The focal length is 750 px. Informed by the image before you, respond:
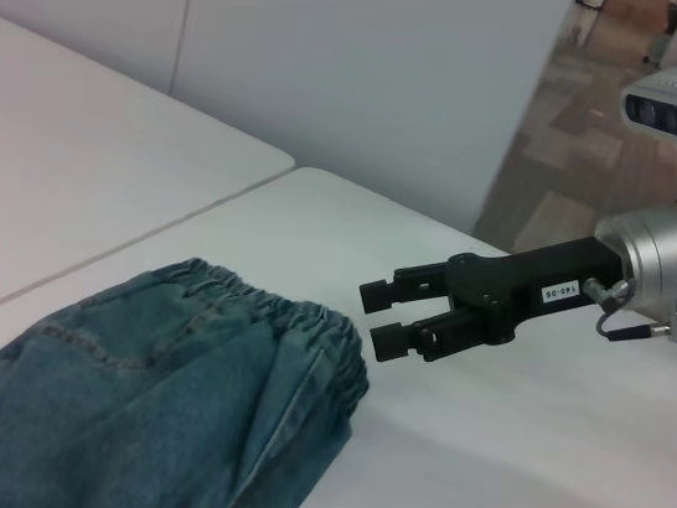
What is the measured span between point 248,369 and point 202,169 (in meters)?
0.337

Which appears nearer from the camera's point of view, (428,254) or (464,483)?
(464,483)

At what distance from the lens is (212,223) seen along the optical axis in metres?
0.622

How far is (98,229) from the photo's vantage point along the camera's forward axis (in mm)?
560

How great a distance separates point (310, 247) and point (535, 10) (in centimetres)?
31.1

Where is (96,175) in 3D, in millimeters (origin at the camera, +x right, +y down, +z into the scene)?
(-204, -66, 636)

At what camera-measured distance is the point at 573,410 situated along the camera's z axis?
53.6cm

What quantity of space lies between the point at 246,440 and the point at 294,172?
16.93 inches

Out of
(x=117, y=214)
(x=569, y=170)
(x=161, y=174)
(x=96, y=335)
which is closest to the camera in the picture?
(x=96, y=335)

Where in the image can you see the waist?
[313, 335]

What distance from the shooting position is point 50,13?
906 millimetres

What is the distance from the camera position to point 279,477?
0.375 m

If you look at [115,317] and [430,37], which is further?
[430,37]

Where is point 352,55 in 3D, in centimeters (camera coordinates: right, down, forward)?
(1.5, -20.7, 78.8)

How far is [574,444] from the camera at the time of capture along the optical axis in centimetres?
50.0

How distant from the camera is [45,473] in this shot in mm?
338

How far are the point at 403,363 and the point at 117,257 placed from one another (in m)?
0.216

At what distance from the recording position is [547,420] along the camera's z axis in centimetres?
51.6
